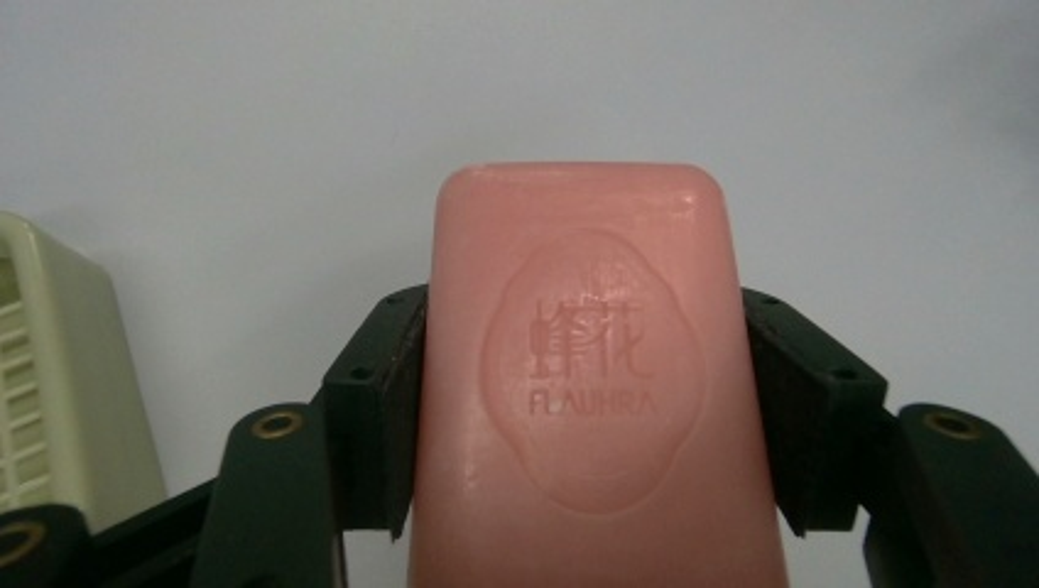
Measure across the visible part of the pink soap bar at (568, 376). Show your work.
Physical span ≈ 4.5 cm
Opposite edges: (425, 376), (753, 376)
Span in the image = 753 − 425 = 328 px
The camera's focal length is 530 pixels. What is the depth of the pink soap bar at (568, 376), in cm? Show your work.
Distance from the camera = focal length × physical span ÷ span in the image = 530 × 4.5 ÷ 328 = 7.3 cm
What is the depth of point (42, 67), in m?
0.232
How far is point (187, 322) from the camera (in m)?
0.180
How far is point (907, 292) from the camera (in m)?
0.195
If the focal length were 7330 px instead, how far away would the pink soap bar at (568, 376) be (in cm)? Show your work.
Distance from the camera = focal length × physical span ÷ span in the image = 7330 × 4.5 ÷ 328 = 100.6 cm
